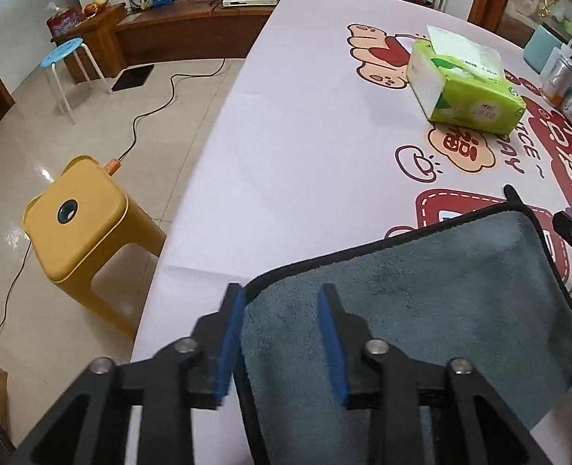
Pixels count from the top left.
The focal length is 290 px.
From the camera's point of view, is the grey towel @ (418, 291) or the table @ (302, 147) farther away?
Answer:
table
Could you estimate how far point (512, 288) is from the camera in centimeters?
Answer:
17.3
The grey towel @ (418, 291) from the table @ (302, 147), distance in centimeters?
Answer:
15.5
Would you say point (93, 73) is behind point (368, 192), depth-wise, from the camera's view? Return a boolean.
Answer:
True
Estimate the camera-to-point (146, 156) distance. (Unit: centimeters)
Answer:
121.2
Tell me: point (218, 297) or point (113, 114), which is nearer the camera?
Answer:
point (218, 297)
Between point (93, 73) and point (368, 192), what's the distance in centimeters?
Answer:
222.7
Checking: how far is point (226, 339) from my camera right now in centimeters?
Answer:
8.7
